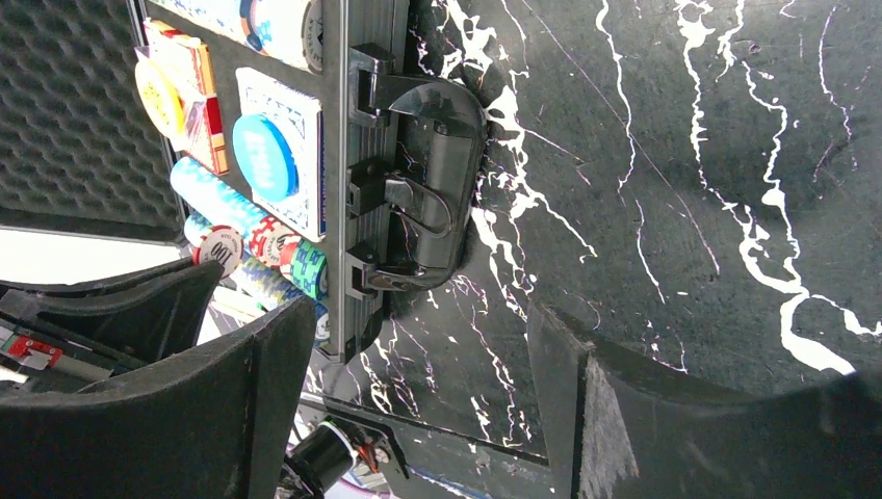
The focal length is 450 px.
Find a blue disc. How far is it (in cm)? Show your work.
Position in the image: (261, 148)
Edges: (247, 115), (282, 198)
Size in the image = sqrt((282 - 247)^2 + (198 - 115)^2) = 90 px
Physical size ≈ 4.8 cm
Distance from the camera = focal length * physical size / size in the image = 450 * 4.8 / 90 = 24.0 cm
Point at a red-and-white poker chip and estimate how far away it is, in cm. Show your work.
Position in the image: (222, 244)
Edges: (201, 239), (242, 260)
Size in the image = sqrt((242 - 201)^2 + (260 - 239)^2) = 46 px
Physical size ≈ 3.3 cm
Distance from the camera = focal length * physical size / size in the image = 450 * 3.3 / 46 = 32.3 cm
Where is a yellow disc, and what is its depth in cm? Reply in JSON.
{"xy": [160, 98], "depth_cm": 29.7}
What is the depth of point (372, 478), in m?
0.548
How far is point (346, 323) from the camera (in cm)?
32.3
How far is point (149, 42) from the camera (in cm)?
30.5
